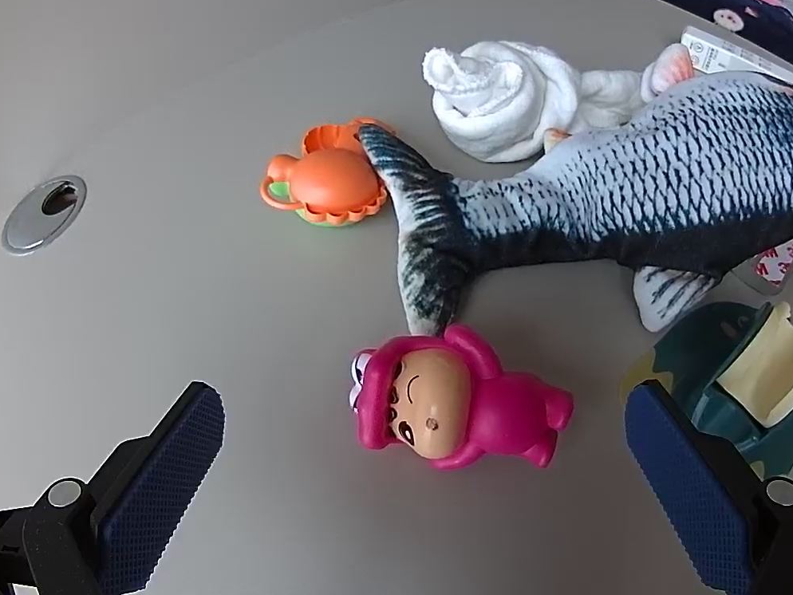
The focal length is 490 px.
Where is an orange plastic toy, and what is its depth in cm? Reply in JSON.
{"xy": [329, 187], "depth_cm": 19.8}
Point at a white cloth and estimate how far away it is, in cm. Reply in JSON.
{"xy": [498, 93], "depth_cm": 21.0}
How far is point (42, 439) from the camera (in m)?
0.145
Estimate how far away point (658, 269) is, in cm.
17.4
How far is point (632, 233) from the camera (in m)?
0.173
